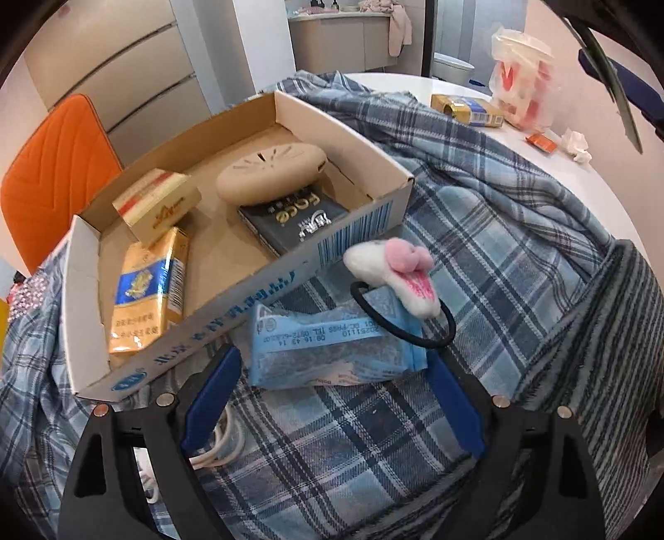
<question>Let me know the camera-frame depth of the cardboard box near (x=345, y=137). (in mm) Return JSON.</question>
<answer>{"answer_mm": 158}</answer>
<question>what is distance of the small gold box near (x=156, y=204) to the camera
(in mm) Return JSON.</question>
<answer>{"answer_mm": 136}</answer>
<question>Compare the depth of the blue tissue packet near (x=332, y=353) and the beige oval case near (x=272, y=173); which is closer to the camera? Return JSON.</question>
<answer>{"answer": "blue tissue packet"}</answer>
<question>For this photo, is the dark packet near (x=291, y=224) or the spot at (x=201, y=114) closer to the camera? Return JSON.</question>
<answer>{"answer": "dark packet near (x=291, y=224)"}</answer>
